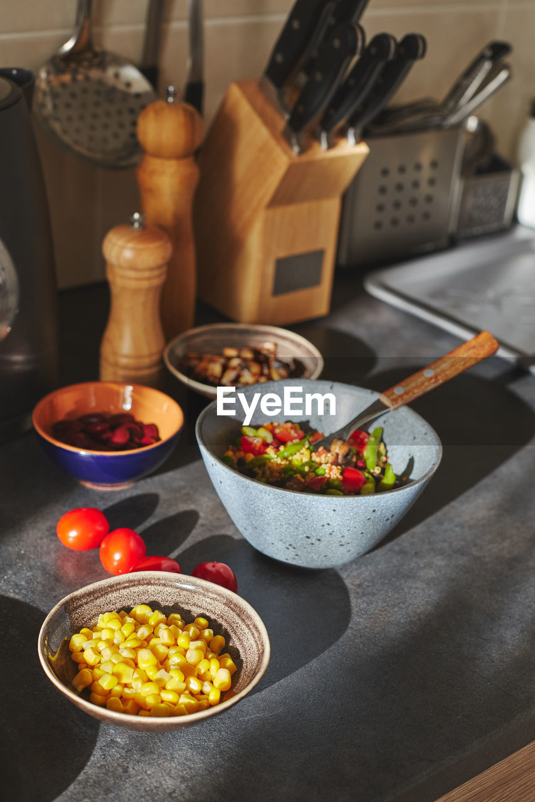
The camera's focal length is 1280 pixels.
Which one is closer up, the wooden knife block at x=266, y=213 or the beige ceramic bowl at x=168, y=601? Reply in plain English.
Of the beige ceramic bowl at x=168, y=601 and the wooden knife block at x=266, y=213, the one nearer the lens is the beige ceramic bowl.

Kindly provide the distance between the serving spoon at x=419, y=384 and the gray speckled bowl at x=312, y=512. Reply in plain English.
The serving spoon at x=419, y=384 and the gray speckled bowl at x=312, y=512 sit about 13.9 cm from each other.

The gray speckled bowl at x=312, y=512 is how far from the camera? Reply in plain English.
From the viewpoint of this photo, the gray speckled bowl at x=312, y=512 is 79.4 cm away.

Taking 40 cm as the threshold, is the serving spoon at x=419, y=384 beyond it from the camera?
yes

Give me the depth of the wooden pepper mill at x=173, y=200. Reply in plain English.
In this image, the depth of the wooden pepper mill at x=173, y=200 is roughly 101.7 cm.

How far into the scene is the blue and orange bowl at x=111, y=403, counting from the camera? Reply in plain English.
The photo places the blue and orange bowl at x=111, y=403 at a depth of 94.6 cm.

